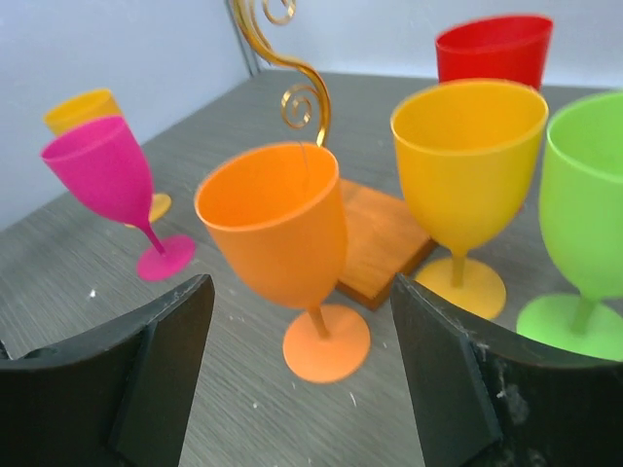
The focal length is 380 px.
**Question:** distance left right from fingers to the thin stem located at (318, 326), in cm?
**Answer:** right by 1.2 centimeters

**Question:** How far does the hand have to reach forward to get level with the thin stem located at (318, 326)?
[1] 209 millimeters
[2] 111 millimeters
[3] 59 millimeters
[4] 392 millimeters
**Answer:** [3]

